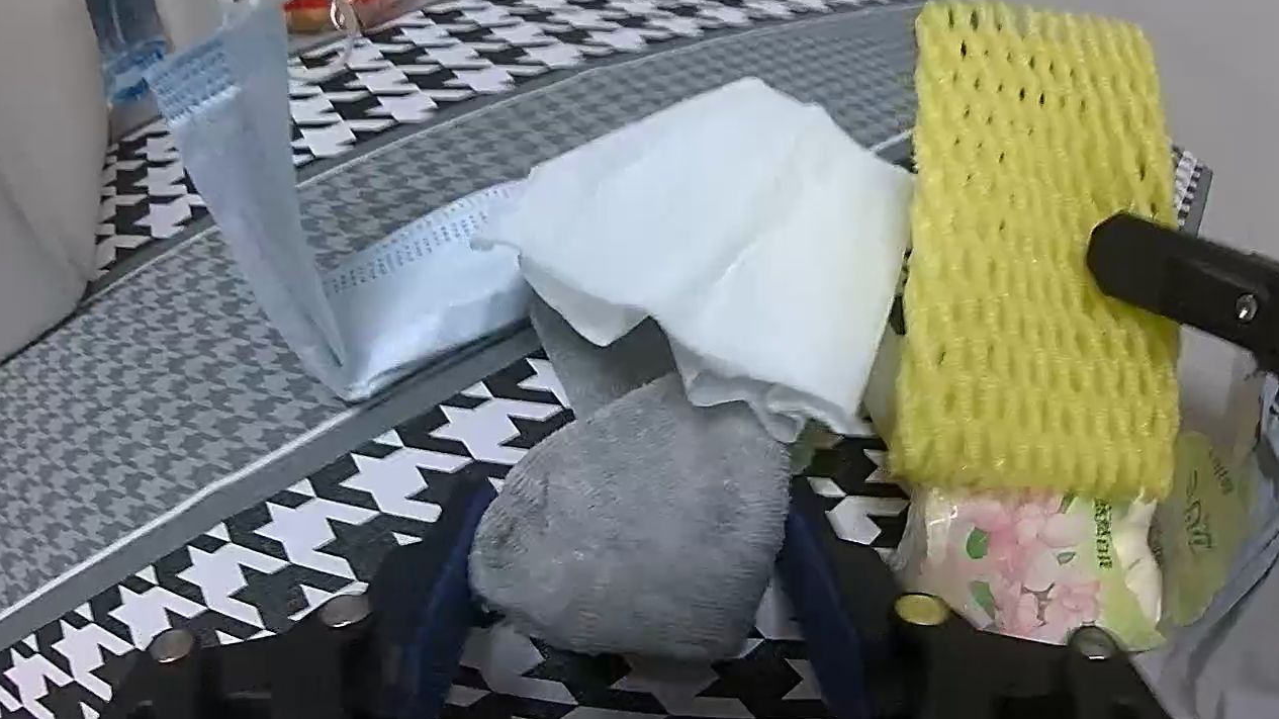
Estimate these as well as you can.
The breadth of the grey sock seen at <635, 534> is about 0.047 meters.
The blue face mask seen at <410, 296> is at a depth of 0.150 meters.
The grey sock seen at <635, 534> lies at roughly 0.093 meters from the camera.
